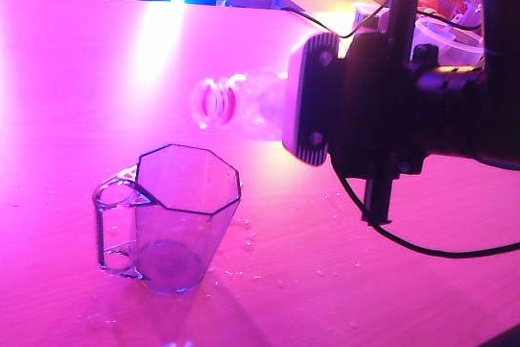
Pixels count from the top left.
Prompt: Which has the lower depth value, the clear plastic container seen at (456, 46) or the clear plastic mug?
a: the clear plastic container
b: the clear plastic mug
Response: b: the clear plastic mug

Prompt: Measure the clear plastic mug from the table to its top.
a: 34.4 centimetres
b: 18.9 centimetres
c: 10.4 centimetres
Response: c: 10.4 centimetres

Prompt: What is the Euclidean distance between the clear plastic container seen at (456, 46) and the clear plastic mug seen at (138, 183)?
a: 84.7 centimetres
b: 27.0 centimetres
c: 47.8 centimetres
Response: a: 84.7 centimetres

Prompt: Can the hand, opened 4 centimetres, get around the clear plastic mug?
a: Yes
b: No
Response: b: No

